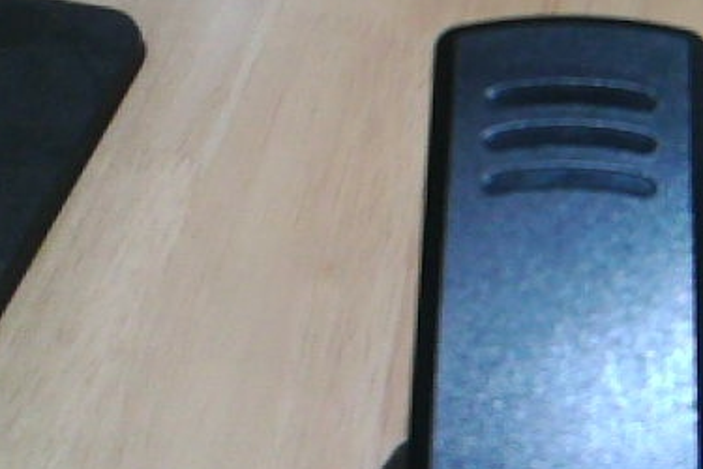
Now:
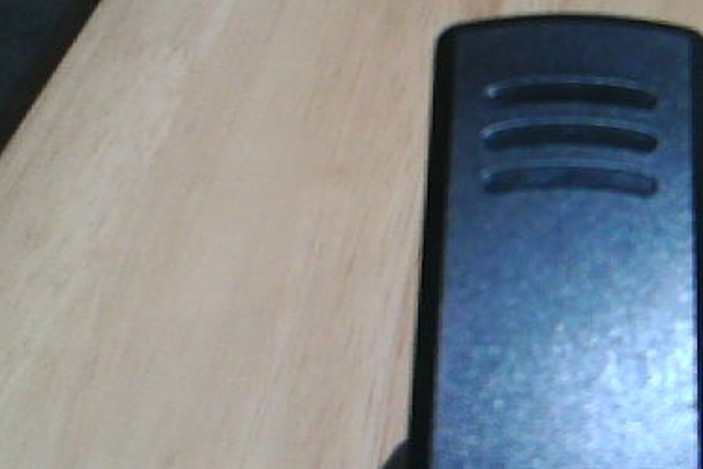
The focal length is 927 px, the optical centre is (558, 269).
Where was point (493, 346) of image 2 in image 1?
moved
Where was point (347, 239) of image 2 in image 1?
[338, 329]
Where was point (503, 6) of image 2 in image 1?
hidden
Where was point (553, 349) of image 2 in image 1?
moved
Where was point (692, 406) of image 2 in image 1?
moved
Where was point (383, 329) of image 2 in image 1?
[370, 409]
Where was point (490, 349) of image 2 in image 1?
moved
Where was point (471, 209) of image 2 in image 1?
moved
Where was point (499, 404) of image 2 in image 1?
moved
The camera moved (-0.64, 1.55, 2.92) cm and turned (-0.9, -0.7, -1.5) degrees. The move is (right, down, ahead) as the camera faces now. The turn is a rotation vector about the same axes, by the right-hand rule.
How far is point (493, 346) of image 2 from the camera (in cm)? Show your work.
Same point in image 1: it moved, so can't triangulate
Depth ≈ 9.3 cm
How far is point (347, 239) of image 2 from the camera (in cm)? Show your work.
Same point in image 1: (338, 329)
Lens distortion: small
With the camera's turn undone = (338, 329) rotated by (0.9, 0.7, 1.5) degrees = (349, 309)
Shift in y = 309 - 239 = 70 px
Pixels from centre = 309 - 269 = 40 px
Depth = (focal length * move down - pixels from centre * move ahead) / shift = (927 * 1.55 - 40 * 2.92) / 70 = (1436.85 - 116.8) / 70 = 1320.05 / 70 = 18.9 cm
